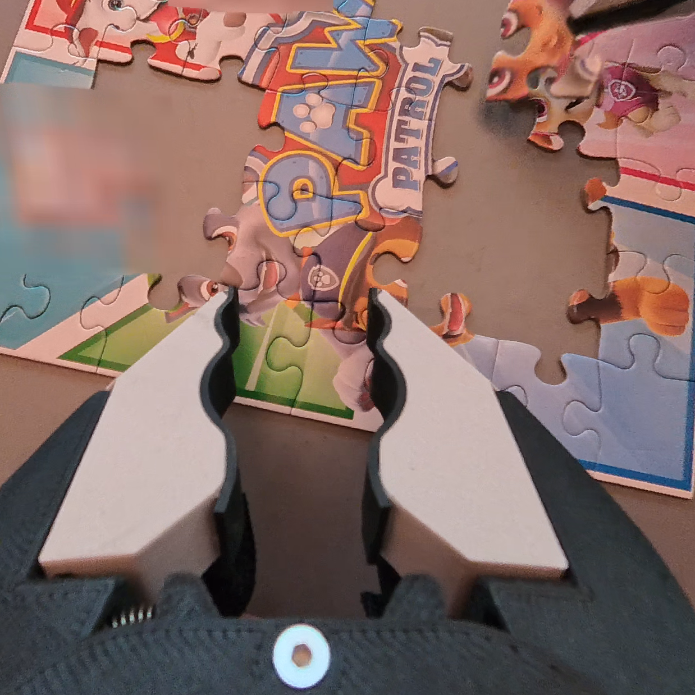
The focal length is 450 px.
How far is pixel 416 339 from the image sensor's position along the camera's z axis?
4.36 inches

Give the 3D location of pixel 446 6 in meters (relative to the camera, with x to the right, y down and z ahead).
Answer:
(0.037, -0.136, 0.183)

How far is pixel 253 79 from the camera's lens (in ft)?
0.550

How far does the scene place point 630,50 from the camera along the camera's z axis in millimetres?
185

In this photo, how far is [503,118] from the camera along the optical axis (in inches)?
6.92

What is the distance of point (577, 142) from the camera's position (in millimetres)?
177

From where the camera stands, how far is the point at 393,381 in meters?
0.100

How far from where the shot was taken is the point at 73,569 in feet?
0.192

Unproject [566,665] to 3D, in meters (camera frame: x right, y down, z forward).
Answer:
(0.024, 0.036, 0.055)

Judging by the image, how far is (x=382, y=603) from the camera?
141 millimetres

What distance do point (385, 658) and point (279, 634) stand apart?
0.039 feet

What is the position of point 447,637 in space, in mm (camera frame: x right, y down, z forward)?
(10, 32, 52)

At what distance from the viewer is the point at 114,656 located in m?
0.047
